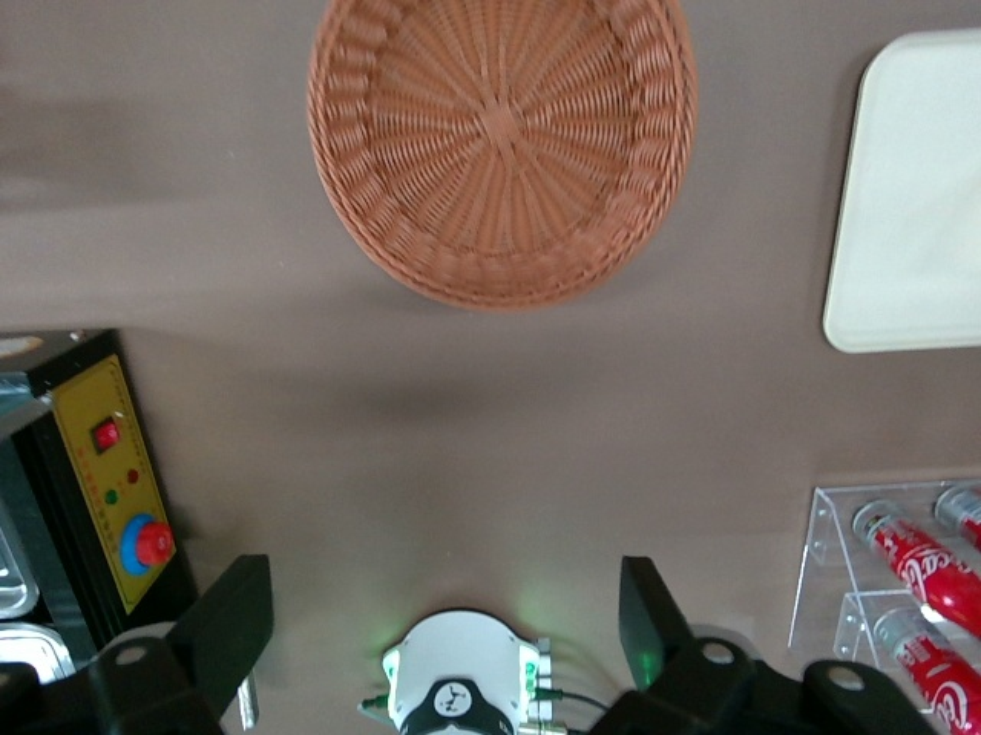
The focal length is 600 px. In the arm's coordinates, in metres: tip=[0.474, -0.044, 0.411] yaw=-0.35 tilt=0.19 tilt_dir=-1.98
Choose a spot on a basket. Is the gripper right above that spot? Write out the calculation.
Basket: at (501, 141)
Where the gripper would land: (482, 288)
Gap right in the image ≈ 0.018 m
Gap up in the image ≈ 0.117 m
Image right, in the arm's axes = (cos(yaw), sin(yaw)) = (cos(-0.35), sin(-0.35)) = (0.939, -0.343)
Image up, in the arm's axes = (-sin(yaw), cos(yaw)) = (0.343, 0.939)
Move = gap right × image right + gap up × image up = 0.018 × (0.939, -0.343) + 0.117 × (0.343, 0.939) = (0.057, 0.104) m
Target = tip + move = (0.474, -0.044) + (0.057, 0.104) = (0.531, 0.060) m
Distance to move = √(0.057² + 0.104²) = 0.119 m
Lined up (within 0.02 m)? 0.119 ≥ 0.02, so no
